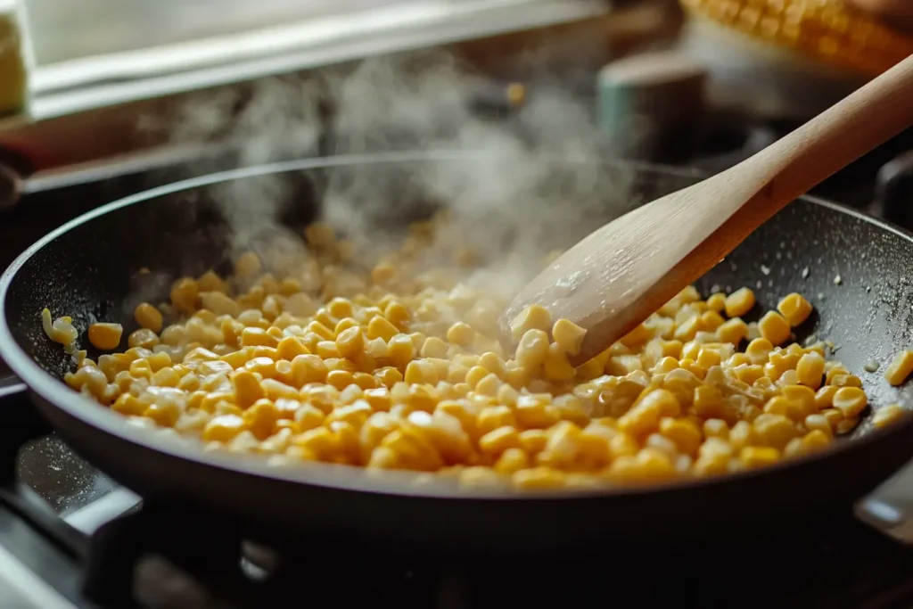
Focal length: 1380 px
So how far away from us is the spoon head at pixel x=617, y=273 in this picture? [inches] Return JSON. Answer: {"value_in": 16.9}
